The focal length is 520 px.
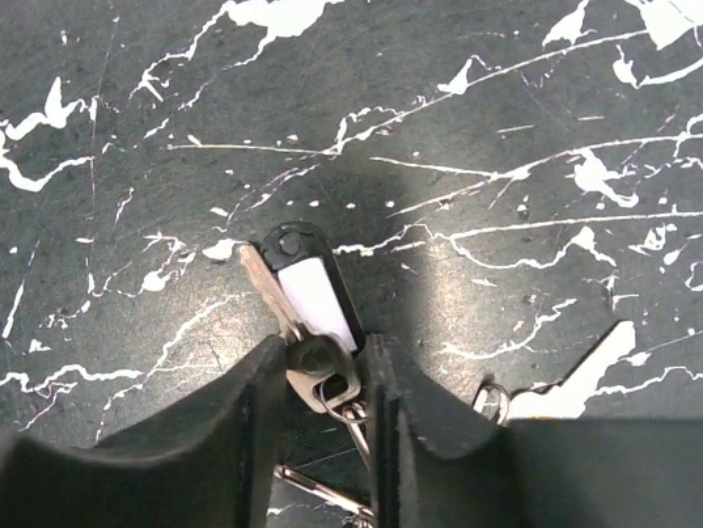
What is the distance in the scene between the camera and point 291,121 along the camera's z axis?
0.486 feet

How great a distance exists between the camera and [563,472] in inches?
1.23

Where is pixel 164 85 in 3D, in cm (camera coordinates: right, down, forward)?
(-5.3, -5.1, 14.8)

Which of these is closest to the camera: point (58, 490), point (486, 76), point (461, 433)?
point (58, 490)

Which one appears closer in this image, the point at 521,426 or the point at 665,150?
the point at 521,426

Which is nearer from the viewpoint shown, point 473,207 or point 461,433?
point 461,433

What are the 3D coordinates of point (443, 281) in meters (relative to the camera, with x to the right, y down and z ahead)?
(0.027, 0.005, 0.150)

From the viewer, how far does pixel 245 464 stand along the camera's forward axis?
79 millimetres

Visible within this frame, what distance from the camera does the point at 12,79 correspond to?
0.15 meters

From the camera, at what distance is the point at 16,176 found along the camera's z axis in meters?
0.15

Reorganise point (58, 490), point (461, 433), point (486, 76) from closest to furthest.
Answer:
point (58, 490) → point (461, 433) → point (486, 76)

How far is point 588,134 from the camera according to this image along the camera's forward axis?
5.77 inches

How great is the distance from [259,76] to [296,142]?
2.1 centimetres

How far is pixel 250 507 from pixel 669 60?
0.512ft

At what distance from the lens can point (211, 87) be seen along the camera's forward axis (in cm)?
14.8

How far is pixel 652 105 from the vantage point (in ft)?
0.48

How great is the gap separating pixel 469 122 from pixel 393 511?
110 millimetres

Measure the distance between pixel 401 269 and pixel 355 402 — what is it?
0.04 m

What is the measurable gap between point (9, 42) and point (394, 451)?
6.18 inches

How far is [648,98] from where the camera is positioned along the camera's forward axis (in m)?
0.14

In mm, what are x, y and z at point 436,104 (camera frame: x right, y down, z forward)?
(24, -45, 147)
